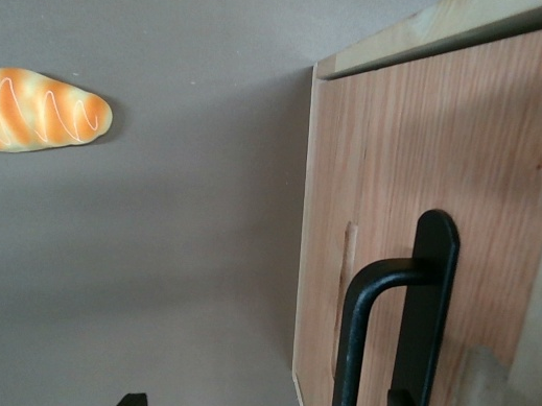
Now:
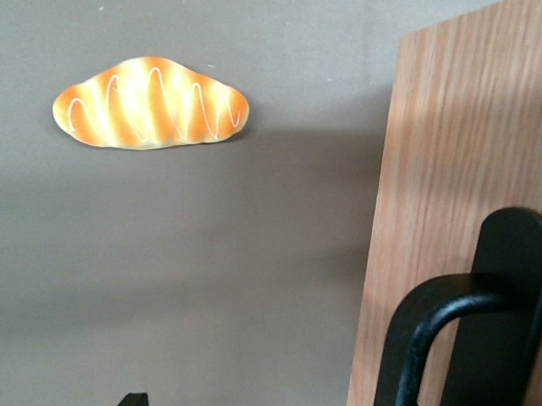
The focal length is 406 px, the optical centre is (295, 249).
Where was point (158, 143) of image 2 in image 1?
[23, 146]
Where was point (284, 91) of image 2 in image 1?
[150, 95]
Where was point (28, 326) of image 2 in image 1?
out of view
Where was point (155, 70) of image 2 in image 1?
[6, 80]
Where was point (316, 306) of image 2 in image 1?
[206, 297]
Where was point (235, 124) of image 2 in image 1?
[94, 128]
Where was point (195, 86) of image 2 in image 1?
[49, 93]
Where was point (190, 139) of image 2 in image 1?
[53, 142]
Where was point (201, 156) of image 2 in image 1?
[74, 157]
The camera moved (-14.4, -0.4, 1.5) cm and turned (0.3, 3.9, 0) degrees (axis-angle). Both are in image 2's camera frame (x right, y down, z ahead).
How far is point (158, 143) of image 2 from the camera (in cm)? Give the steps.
Same point in image 1: (23, 146)
Lens distortion: small
With the camera's turn undone = (23, 146) rotated by (-0.3, -3.9, 0) degrees = (-19, 143)
Shift in x = -19 - 158 = -177 px
Pixels from centre = -19 - 295 = -314 px
Depth = (focal length * move right - pixels from centre * move ahead) / shift = (406 * (-14.4) - (-314) * 1.5) / (-177) = (-5846.4 - (-471)) / (-177) = -5375.4 / (-177) = 30.4 cm
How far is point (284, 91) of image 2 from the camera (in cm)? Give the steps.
Same point in image 1: (150, 95)
Lens distortion: small
With the camera's turn undone = (150, 95) rotated by (-0.3, -3.9, 0) degrees = (118, 93)
Shift in x = 118 - 284 = -166 px
Pixels from centre = 118 - 295 = -177 px
Depth = (focal length * move right - pixels from centre * move ahead) / shift = (406 * (-14.4) - (-177) * 1.5) / (-166) = (-5846.4 - (-265.5)) / (-166) = -5580.9 / (-166) = 33.6 cm
